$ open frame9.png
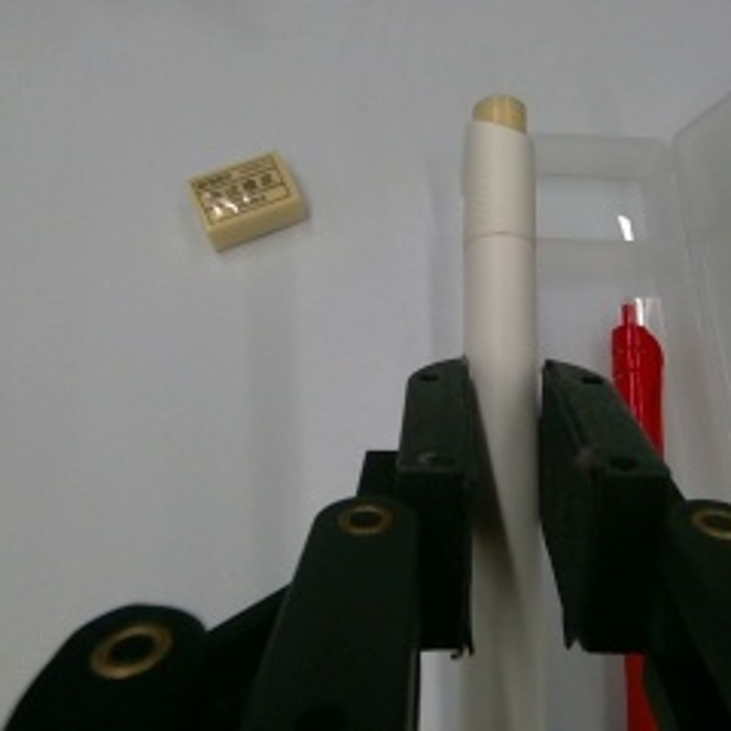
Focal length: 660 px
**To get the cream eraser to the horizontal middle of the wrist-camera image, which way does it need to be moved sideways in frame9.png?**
Right.

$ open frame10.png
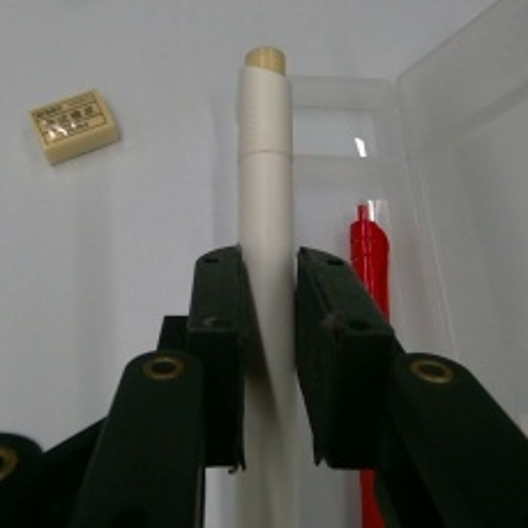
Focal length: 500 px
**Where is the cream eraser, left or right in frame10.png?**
Left.

